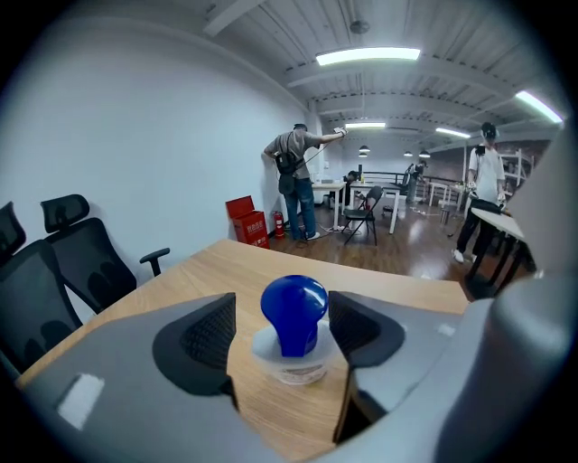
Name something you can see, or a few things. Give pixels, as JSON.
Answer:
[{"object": "bottle", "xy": [293, 319]}]

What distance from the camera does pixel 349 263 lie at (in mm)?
1288

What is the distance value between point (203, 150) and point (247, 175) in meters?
0.562

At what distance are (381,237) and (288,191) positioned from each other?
4.669 feet

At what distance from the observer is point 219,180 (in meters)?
1.149

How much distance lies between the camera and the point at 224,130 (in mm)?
1064

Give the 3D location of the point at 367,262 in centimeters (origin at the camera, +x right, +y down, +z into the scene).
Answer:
(81.2, 34.0, 127.2)

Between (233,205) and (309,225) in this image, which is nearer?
(233,205)

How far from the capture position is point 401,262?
118.6 cm

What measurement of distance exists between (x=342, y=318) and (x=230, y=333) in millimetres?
69

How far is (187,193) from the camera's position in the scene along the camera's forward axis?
90.0 cm

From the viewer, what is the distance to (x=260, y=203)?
1685 mm

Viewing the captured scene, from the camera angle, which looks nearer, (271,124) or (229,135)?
(229,135)

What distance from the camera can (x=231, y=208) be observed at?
1.302 meters

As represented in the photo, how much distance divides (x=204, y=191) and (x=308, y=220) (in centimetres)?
121.0

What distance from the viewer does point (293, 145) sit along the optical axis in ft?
4.483

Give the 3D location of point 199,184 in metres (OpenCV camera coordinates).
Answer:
(-0.734, -0.369, 0.976)

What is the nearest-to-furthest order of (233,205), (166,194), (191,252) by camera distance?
1. (166,194)
2. (191,252)
3. (233,205)
